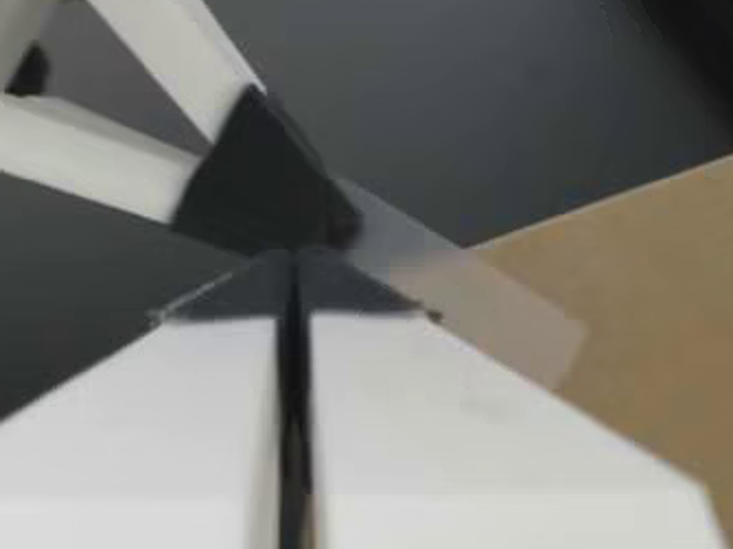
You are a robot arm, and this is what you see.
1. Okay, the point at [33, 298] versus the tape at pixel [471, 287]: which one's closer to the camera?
the tape at pixel [471, 287]
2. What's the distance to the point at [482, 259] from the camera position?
0.249 meters
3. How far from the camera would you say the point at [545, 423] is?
0.079 meters
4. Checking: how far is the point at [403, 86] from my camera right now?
0.426 meters
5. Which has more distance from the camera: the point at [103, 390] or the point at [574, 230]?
the point at [574, 230]
